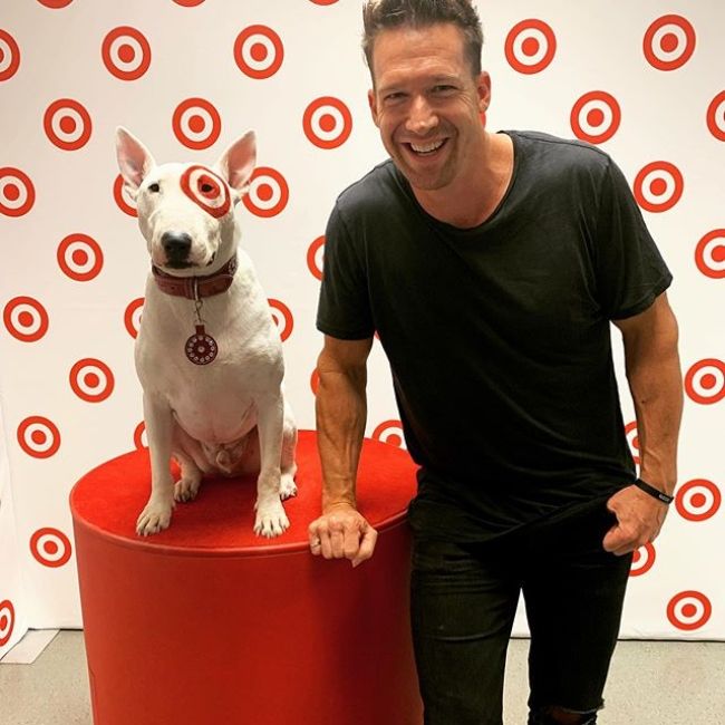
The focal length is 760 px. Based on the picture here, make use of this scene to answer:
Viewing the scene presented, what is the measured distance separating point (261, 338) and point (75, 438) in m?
1.03

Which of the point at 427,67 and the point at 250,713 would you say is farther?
the point at 250,713

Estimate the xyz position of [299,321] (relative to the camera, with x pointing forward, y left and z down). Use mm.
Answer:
(1881, 155, -100)

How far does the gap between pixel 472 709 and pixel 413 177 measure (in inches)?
30.2

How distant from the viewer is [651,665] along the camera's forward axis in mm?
1925

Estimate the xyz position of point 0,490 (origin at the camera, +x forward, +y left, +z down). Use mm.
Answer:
(2002, 949, 335)

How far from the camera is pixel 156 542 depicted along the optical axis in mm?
1146

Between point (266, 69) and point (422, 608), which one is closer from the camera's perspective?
point (422, 608)

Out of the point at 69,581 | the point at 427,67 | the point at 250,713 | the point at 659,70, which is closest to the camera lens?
the point at 427,67

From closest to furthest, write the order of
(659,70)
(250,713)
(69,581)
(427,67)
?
(427,67)
(250,713)
(659,70)
(69,581)

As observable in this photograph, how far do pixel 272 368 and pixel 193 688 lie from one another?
0.50 metres

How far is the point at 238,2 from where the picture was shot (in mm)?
1719

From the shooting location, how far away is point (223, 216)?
1077mm

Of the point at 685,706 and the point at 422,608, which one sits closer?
the point at 422,608

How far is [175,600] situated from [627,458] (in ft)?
2.35

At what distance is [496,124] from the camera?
69.5 inches

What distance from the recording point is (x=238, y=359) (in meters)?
1.16

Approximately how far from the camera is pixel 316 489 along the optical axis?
1386 millimetres

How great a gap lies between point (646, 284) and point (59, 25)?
145 cm

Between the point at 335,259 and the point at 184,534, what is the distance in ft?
1.58

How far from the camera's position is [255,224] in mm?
1827

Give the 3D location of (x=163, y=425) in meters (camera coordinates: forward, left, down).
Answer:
(1.22, 0.32, 0.10)

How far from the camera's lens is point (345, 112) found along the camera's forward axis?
1.76 m
